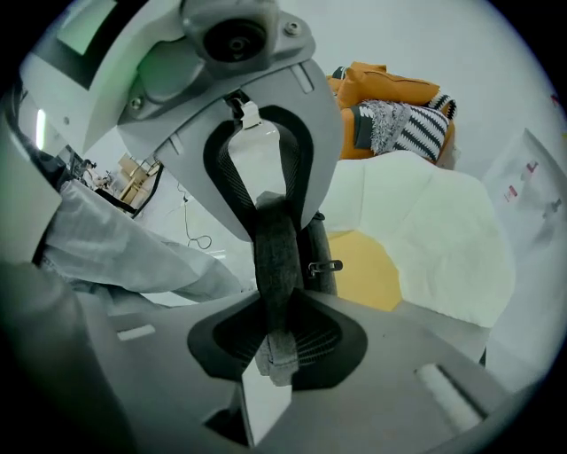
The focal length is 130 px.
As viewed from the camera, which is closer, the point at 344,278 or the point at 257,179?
the point at 344,278

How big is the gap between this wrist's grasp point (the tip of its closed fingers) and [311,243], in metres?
0.052

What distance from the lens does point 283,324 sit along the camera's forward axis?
9.2 cm

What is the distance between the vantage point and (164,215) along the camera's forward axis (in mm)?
1352

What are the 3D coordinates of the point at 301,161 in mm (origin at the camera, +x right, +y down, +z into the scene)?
(10, -36, 73)

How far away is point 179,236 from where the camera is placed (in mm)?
1073

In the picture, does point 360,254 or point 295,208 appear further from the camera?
point 360,254

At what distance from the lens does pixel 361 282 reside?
17.61 inches

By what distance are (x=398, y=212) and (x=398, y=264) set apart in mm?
203

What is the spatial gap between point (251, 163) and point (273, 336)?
1.528m

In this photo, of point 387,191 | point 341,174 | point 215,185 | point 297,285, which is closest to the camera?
point 215,185

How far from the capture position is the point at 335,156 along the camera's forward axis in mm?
71

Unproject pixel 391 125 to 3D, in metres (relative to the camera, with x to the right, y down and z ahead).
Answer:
(0.413, -0.377, 0.363)

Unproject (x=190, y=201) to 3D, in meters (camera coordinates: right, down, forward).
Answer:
(-0.991, -0.231, 1.261)

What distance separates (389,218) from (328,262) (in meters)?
0.482

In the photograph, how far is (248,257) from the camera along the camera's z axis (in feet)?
2.651

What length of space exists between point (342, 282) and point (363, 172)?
1.437ft

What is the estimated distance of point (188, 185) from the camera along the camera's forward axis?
0.219 ft

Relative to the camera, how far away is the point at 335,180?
529 mm

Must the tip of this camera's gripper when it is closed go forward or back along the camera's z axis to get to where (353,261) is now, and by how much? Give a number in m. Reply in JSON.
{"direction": "forward", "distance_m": 0.384}

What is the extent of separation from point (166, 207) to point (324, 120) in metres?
2.058

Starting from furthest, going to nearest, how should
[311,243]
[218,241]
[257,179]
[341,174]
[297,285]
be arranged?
[257,179], [218,241], [341,174], [311,243], [297,285]

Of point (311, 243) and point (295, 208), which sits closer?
point (295, 208)

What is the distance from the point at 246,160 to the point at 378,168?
137.2 centimetres

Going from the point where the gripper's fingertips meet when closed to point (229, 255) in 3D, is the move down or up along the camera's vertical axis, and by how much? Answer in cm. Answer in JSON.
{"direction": "down", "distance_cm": 16.4}

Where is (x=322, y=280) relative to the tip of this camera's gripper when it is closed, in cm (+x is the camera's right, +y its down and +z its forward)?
(4.3, -0.1, 0.8)

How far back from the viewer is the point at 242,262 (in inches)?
31.64
